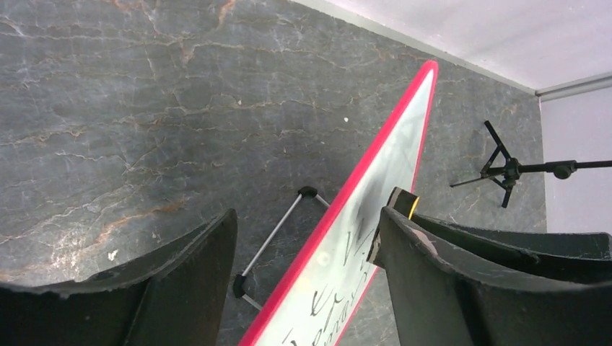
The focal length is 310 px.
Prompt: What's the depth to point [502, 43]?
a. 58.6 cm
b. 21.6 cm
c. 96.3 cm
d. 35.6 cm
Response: a.

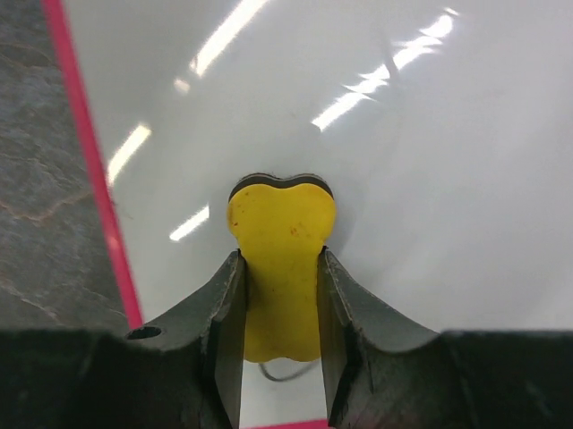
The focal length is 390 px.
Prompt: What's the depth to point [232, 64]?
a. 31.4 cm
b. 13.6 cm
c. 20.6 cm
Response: b.

